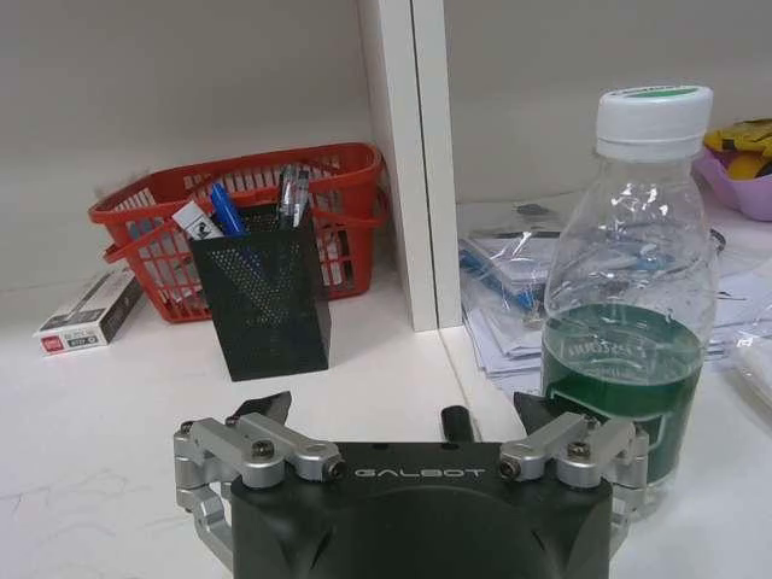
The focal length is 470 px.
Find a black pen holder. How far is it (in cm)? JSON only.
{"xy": [261, 276], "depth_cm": 30.7}
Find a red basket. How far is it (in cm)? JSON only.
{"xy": [135, 214], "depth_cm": 36.6}
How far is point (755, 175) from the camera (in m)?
0.482
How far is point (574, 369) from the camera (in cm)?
18.2
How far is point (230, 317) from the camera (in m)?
0.319
